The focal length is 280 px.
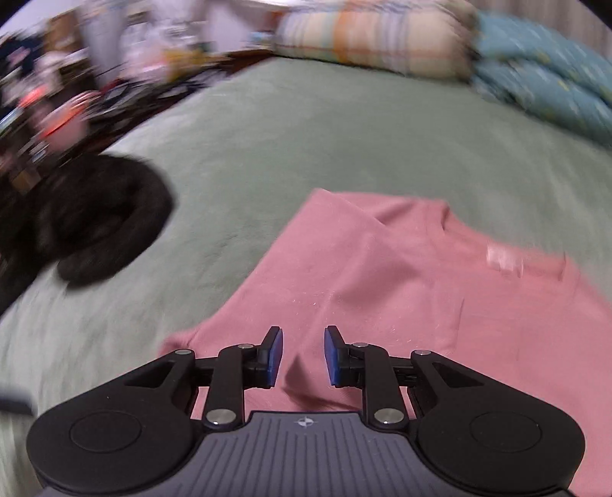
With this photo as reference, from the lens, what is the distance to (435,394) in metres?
0.06

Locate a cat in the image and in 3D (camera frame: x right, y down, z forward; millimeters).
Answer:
(88, 226), at (-254, -46, 255)

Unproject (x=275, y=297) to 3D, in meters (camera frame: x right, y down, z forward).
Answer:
(-0.026, 0.026, 0.226)

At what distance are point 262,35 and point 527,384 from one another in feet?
5.80

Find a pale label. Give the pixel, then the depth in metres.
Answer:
(504, 260), 0.240 metres

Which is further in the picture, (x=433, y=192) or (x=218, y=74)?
(x=218, y=74)

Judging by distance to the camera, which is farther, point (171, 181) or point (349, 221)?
point (171, 181)

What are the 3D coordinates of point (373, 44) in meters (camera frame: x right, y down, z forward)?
(0.204, -0.683, 0.661)

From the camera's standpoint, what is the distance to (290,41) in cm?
77.8

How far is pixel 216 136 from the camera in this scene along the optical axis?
46.0 centimetres

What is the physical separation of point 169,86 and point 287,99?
60.4cm

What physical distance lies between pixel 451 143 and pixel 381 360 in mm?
450

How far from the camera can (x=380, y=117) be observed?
464 mm

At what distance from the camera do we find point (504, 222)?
0.926ft

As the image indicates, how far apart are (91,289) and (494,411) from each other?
0.37m

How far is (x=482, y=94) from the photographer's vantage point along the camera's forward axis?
0.61 m

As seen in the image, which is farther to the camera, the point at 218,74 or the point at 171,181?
the point at 218,74

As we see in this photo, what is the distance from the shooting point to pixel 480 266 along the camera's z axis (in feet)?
0.78

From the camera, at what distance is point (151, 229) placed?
0.945 feet
